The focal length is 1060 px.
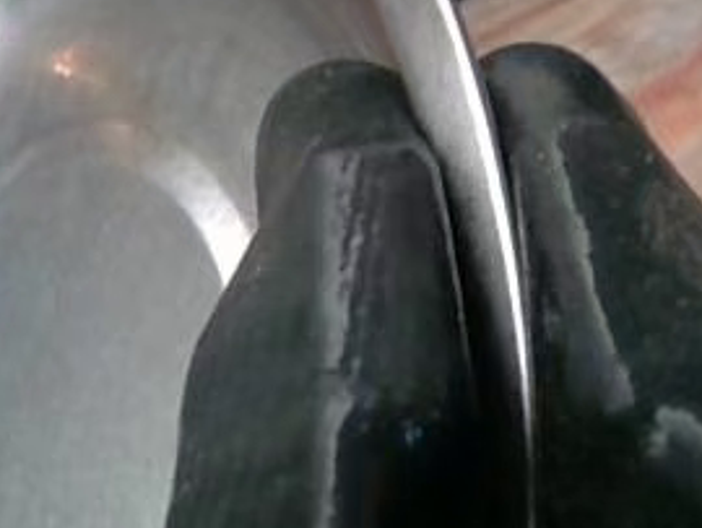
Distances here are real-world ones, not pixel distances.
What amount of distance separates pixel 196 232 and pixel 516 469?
0.079 metres

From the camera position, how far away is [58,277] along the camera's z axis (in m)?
0.160

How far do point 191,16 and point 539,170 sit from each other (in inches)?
3.32

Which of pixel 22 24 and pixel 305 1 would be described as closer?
pixel 305 1

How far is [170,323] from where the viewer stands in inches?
5.45

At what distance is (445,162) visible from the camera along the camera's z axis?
7.5 centimetres

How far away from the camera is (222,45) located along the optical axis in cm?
13.8

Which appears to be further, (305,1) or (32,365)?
(32,365)

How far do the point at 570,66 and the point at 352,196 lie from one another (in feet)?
0.081

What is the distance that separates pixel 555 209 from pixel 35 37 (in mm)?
126

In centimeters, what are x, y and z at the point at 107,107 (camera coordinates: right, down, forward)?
(-3.7, -2.4, 15.9)

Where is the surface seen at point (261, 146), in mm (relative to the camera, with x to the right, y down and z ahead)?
(-8, -10, 89)

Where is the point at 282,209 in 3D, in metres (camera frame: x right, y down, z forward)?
(-0.005, -0.004, 0.071)

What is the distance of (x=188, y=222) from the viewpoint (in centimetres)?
14.1

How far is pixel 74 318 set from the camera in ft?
0.506

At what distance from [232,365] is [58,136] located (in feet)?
0.370

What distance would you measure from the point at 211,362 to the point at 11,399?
105 mm

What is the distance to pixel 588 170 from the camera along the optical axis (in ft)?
0.227

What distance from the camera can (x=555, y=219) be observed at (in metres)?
0.068

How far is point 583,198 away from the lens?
67 mm
